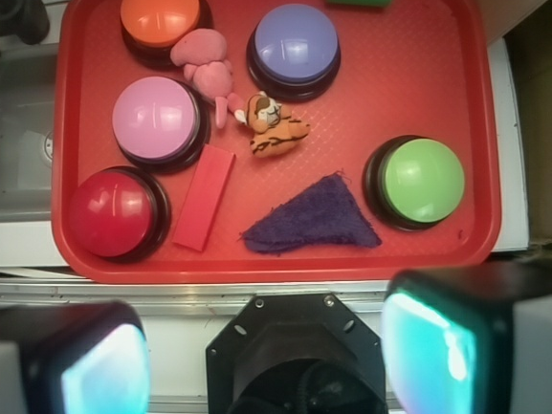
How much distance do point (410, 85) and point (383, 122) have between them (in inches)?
1.87

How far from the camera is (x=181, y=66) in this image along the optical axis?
29.1 cm

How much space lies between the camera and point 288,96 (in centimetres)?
28.2

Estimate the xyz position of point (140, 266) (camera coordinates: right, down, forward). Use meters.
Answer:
(-0.122, 0.053, 0.278)

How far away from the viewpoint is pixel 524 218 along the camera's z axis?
0.30 m

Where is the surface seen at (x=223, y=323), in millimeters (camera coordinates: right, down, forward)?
(-47, 105, 280)

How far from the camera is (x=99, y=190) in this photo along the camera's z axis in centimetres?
25.3

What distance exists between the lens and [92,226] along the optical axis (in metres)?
0.25

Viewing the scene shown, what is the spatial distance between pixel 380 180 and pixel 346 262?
0.256 ft

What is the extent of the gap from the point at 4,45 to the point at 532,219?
0.56 m

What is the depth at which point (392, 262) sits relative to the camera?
286mm

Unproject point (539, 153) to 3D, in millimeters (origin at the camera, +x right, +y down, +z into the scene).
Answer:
(260, -53, 296)

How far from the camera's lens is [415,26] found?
303 millimetres

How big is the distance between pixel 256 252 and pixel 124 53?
0.23 m

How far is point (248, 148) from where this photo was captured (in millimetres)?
289

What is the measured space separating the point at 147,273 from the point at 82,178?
0.11 meters

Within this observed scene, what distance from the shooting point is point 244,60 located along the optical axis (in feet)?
0.96

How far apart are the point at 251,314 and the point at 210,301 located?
3.9 centimetres
